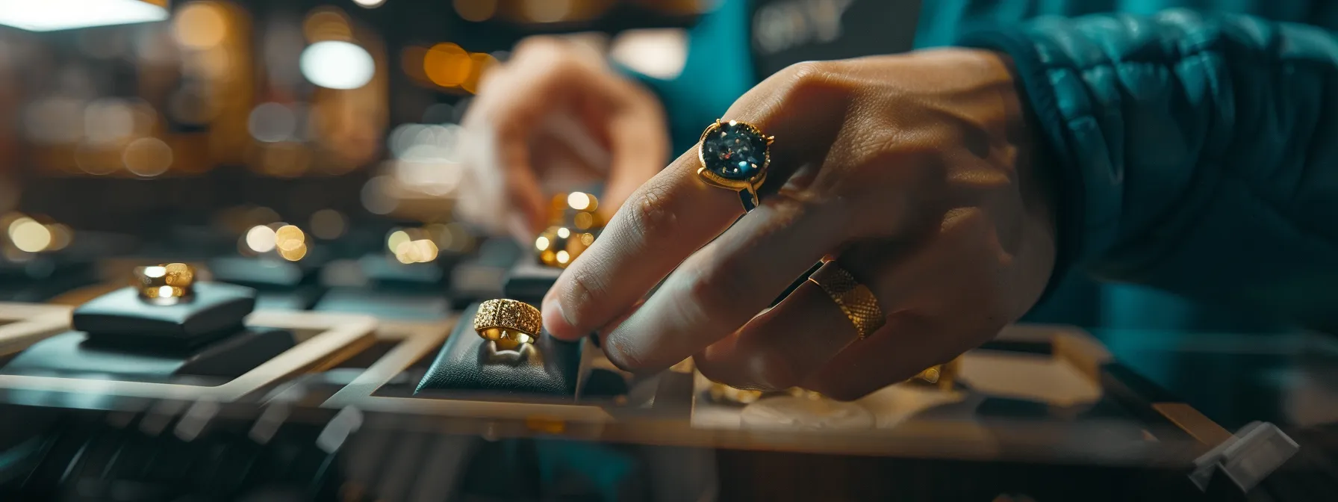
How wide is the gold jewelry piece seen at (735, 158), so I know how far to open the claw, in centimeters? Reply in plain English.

The real width of the gold jewelry piece seen at (735, 158) is roughly 2.4 cm.

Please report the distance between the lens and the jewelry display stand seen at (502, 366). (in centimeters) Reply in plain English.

In this image, the depth of the jewelry display stand seen at (502, 366) is roughly 25.2 cm.

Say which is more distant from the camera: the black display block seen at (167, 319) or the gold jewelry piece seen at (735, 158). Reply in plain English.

Out of the black display block seen at (167, 319) and the gold jewelry piece seen at (735, 158), the one further from the camera is the black display block.

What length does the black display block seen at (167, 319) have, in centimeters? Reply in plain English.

Measured end to end, the black display block seen at (167, 319) is approximately 6.3 cm.

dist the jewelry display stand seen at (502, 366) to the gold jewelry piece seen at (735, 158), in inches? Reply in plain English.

The segment joining the jewelry display stand seen at (502, 366) and the gold jewelry piece seen at (735, 158) has a length of 3.8 in.

